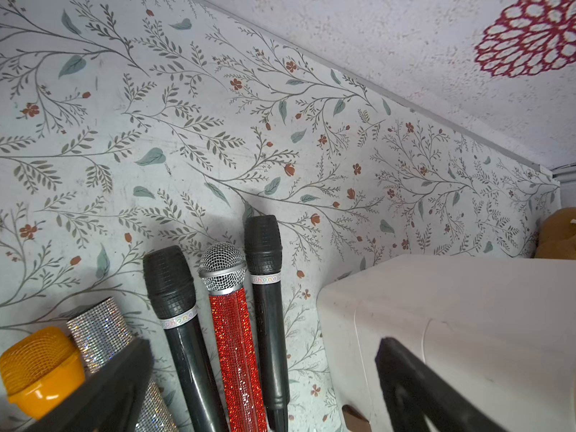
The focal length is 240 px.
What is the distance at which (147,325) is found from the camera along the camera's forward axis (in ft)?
0.820

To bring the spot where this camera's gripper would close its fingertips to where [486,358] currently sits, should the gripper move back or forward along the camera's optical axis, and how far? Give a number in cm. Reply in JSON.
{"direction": "forward", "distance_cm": 6.7}

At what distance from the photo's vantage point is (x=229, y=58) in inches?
11.96

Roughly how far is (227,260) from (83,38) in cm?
26.8

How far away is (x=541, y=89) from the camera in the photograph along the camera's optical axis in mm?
424

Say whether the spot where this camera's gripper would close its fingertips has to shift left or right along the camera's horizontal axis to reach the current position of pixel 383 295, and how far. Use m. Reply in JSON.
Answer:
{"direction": "right", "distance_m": 0.106}

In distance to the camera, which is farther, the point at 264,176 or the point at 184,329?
the point at 264,176

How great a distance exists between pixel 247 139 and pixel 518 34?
1.239ft

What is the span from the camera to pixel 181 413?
260 mm

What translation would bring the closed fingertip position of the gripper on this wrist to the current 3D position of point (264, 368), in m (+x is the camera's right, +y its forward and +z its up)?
(-0.021, 0.185, -0.116)

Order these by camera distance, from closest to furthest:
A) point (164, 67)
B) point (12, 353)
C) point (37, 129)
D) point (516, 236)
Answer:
1. point (12, 353)
2. point (37, 129)
3. point (164, 67)
4. point (516, 236)

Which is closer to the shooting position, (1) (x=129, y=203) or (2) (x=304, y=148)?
(1) (x=129, y=203)

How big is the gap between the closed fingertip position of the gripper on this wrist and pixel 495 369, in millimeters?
151

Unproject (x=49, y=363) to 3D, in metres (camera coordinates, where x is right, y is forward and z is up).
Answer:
(-0.199, 0.187, -0.116)

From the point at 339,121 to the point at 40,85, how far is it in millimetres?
350

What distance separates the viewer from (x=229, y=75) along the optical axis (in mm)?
302

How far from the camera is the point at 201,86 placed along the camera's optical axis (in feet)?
0.940

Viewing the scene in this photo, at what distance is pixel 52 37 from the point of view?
0.745ft

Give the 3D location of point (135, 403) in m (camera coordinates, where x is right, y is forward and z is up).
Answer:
(-0.053, 0.080, -0.061)

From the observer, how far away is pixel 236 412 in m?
0.263

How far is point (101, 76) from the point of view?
0.798 feet

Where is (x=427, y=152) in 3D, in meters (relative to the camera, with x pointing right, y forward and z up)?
(0.233, 0.427, 0.100)

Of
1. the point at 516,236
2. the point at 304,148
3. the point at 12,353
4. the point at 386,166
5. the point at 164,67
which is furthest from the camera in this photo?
the point at 516,236

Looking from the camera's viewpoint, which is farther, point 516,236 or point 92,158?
point 516,236

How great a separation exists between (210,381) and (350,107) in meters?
0.383

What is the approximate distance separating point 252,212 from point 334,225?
121 mm

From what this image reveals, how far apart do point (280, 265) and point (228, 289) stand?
0.212 feet
